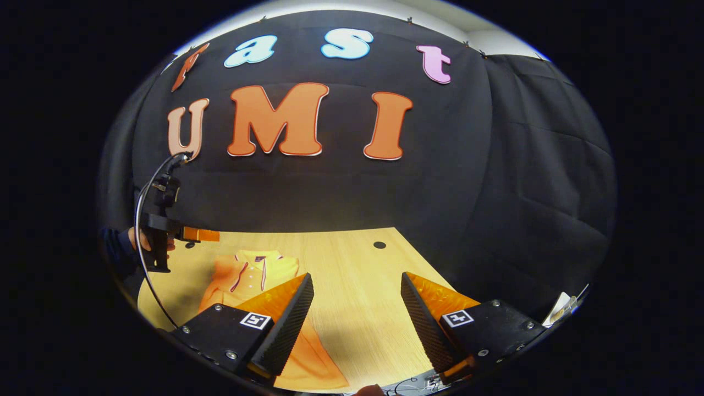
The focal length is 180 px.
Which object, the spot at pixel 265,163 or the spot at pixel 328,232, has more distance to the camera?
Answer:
spot at pixel 328,232
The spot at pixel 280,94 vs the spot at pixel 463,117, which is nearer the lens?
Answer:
spot at pixel 280,94
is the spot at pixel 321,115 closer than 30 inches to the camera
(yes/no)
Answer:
Yes
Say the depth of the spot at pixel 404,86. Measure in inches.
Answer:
21.6
